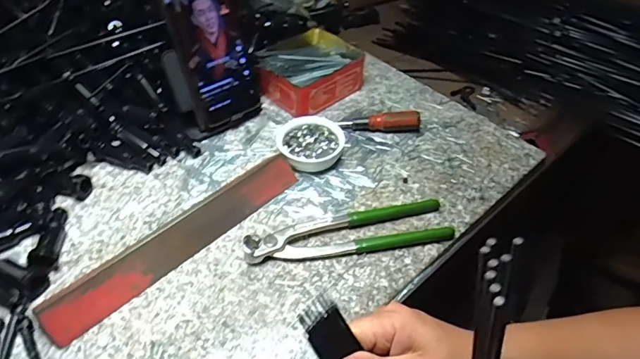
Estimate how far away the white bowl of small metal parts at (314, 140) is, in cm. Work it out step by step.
Edge pixels: (275, 141), (346, 141)
Real size ≈ 7.9 cm
Apparent size = 346 - 275 = 71 px
Focal length ≈ 450 px
Depth = focal length * real size / apparent size = 450 * 7.9 / 71 = 50.1 cm
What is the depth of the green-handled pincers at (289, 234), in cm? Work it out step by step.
Edge pixels: (242, 243), (438, 209)
Real size ≈ 18.9 cm
Apparent size = sqrt((438 - 242)^2 + (243 - 209)^2) = 199 px
Depth = focal length * real size / apparent size = 450 * 18.9 / 199 = 42.7 cm
